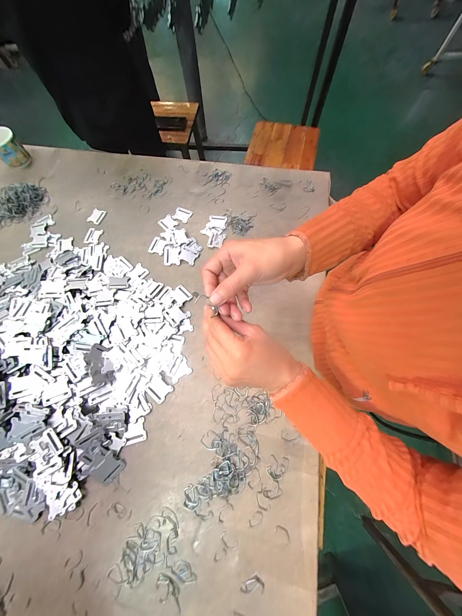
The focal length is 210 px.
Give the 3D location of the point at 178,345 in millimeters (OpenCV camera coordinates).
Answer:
(-124, 86, 482)

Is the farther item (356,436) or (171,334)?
(171,334)

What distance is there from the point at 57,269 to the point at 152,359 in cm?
36.5

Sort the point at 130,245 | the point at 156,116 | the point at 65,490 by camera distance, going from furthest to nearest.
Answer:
the point at 156,116
the point at 130,245
the point at 65,490

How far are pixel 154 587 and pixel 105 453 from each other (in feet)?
0.765

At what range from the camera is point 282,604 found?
348mm

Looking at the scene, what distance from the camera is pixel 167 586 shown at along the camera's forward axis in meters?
0.362

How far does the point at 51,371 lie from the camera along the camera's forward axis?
1.437ft

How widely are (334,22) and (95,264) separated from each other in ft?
5.877

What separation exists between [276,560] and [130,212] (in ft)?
2.841

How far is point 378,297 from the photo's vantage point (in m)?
0.204

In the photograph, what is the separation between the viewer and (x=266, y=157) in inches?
36.13

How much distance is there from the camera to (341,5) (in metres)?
1.037

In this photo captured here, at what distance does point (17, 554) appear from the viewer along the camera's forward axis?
386 millimetres

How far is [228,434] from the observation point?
0.425 metres

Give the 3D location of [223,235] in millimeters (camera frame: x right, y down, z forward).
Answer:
(-22, -206, 578)

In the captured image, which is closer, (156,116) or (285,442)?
(285,442)

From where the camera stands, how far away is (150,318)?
0.492 metres

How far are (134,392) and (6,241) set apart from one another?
0.598 m

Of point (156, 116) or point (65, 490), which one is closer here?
point (65, 490)

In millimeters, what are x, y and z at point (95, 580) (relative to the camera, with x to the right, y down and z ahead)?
(-241, 484, 371)

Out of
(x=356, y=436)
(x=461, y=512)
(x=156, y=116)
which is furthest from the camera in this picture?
(x=156, y=116)

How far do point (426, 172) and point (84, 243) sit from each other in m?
0.728
